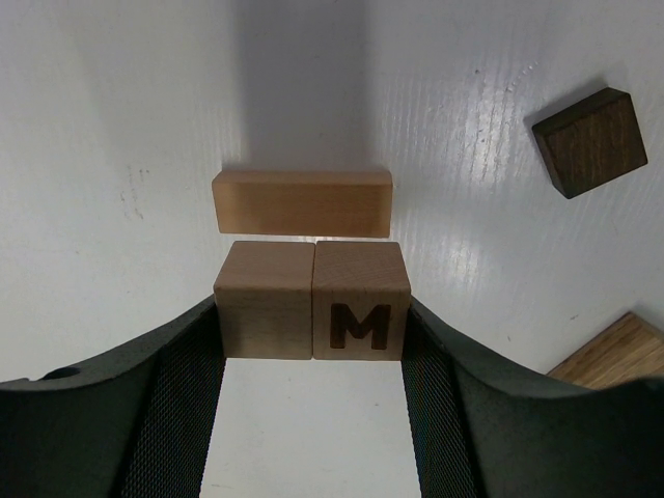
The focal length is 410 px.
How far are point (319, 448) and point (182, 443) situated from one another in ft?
0.673

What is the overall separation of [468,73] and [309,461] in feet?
0.872

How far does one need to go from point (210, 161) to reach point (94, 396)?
0.434 ft

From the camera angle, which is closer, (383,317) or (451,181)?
(383,317)

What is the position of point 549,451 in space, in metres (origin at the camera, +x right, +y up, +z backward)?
(0.028, -0.025, -0.051)

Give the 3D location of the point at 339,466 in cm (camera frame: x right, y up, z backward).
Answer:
(0.7, -15.4, -28.9)

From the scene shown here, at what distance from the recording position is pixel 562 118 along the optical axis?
15.0 cm

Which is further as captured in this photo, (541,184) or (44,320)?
(44,320)

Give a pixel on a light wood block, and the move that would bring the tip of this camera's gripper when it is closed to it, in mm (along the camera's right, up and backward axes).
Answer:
[614,353], offset (147, -33, -50)

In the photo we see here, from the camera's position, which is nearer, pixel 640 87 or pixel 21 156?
pixel 640 87

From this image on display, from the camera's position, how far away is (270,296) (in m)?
0.122

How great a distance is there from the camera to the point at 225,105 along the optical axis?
0.541ft

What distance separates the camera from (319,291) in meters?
0.120

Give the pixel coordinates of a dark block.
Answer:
(589, 141)

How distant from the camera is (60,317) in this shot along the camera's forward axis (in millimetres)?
236

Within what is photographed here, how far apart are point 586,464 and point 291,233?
0.477ft

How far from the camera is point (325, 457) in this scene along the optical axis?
0.285 m

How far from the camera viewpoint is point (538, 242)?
18.5 cm

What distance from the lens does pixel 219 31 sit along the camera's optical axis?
151 millimetres
